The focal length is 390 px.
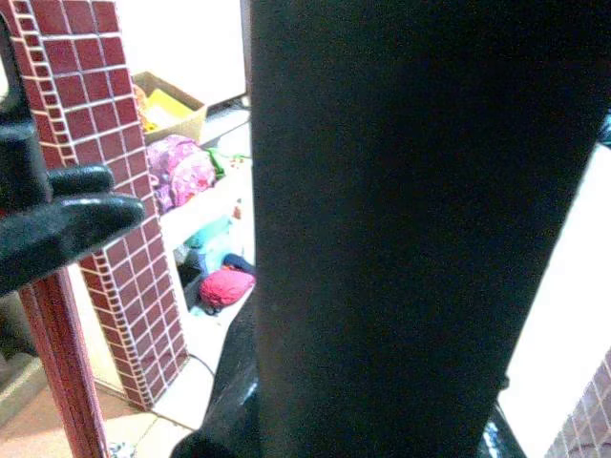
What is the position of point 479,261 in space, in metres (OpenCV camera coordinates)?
(0.028, 0.006, 0.062)

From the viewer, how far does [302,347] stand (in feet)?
0.241

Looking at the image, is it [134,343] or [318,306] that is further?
[134,343]

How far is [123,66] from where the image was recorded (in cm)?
68.0

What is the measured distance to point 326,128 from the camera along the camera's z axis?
60 millimetres

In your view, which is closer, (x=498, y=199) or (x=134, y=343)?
(x=498, y=199)

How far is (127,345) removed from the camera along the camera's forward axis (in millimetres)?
827

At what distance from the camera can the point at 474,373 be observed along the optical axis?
0.226 feet

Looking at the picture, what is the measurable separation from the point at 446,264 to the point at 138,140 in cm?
78.3

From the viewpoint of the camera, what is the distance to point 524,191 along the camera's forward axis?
60 millimetres

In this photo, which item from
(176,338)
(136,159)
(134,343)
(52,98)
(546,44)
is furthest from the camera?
(176,338)

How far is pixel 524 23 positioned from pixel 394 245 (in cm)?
3.6

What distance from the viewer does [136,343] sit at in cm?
85.5

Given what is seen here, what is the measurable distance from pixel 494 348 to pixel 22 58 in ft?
2.153

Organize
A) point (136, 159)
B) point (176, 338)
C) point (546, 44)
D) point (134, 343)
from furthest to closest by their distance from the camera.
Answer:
point (176, 338)
point (134, 343)
point (136, 159)
point (546, 44)

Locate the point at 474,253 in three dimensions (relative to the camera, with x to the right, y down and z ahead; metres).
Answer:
(0.027, 0.005, 0.062)

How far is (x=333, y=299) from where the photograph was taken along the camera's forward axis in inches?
2.70

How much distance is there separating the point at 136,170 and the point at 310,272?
0.770m

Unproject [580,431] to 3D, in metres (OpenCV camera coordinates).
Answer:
(0.462, 0.347, 0.647)

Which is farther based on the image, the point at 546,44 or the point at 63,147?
the point at 63,147

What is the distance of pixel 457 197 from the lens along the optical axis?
60 mm

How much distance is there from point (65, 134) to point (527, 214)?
2.239 ft

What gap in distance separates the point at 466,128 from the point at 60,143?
0.672 metres
